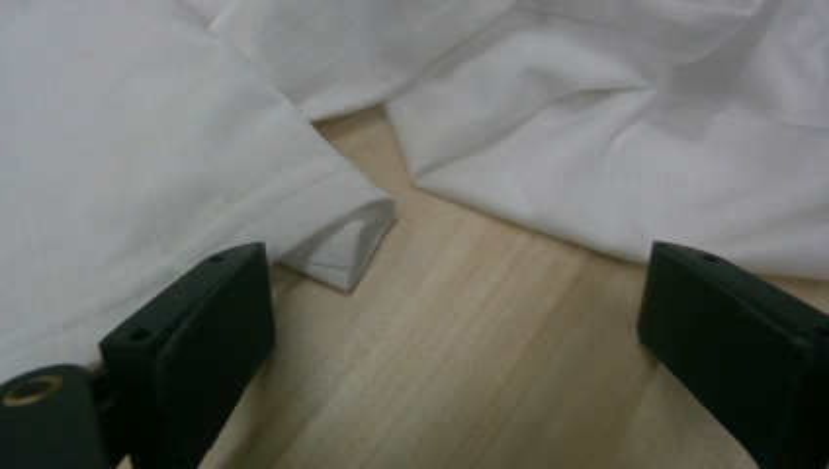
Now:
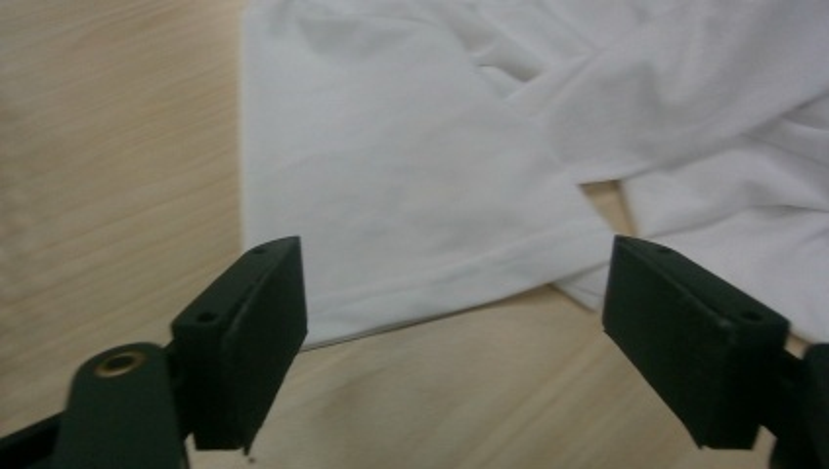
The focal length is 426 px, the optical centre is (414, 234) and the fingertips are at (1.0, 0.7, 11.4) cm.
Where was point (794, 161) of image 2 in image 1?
[589, 32]
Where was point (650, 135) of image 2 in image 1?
[396, 33]
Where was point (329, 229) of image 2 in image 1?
out of view
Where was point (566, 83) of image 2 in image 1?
out of view
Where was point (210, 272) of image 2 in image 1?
out of view
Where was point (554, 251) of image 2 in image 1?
[268, 218]
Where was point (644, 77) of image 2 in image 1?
out of view
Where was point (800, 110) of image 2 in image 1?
out of view
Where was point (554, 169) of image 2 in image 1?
[266, 104]
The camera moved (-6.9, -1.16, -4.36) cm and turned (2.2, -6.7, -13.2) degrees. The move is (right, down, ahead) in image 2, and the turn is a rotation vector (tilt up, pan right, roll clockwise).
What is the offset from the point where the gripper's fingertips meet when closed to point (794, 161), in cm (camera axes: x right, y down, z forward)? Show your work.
Match in image 1: (589, 32)
Lens distortion: small
Corrected for the turn = (589, 32) rotated by (-2.2, 6.7, 13.2) degrees = (689, 92)
Parallax in x = 689 - 794 = -105 px
Pixels from centre = 689 - 414 = 275 px
Depth = (focal length · move right - pixels from centre · move ahead) / parallax = (426 · (-6.9) - 275 · (-4.36)) / (-105) = (-2939.4 - (-1199)) / (-105) = -1740.4 / (-105) = 16.6 cm
Right of the camera ≈ 15.0 cm
Down from the camera ≈ -2.9 cm
From the fingertips = (right, down, depth) - fingertips = (15.0, -2.9, 16.6) - (1.0, 0.7, 11.4) = (14.0, -3.6, 5.2) cm
Between the fingers? no
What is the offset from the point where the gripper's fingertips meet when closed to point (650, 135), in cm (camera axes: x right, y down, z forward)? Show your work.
Match in image 1: (396, 33)
Lens distortion: small
Corrected for the turn = (396, 33) rotated by (-2.2, 6.7, 13.2) degrees = (490, 58)
Parallax in x = 490 - 650 = -160 px
Pixels from centre = 490 - 414 = 76 px
Depth = (focal length · move right - pixels from centre · move ahead) / parallax = (426 · (-6.9) - 76 · (-4.36)) / (-160) = (-2939.4 - (-331.36)) / (-160) = -2608.04 / (-160) = 16.3 cm
Right of the camera = (x - centre x) · depth / focal length = (650 - 414) · 16.3 / 426 = 9.0 cm
Down from the camera = (y - centre y) · depth / focal length = (135 - 234) · 16.3 / 426 = -3.8 cm
From the fingertips = (right, down, depth) - fingertips = (9.0, -3.8, 16.3) - (1.0, 0.7, 11.4) = (8.0, -4.5, 4.9) cm
Between the fingers? no
